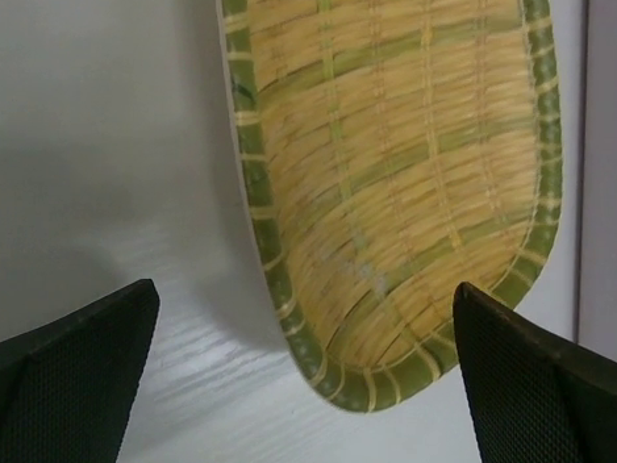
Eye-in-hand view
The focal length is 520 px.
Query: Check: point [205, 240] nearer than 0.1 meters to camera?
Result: no
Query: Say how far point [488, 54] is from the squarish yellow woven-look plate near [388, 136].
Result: 0.059 meters
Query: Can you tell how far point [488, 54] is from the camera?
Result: 0.216 meters
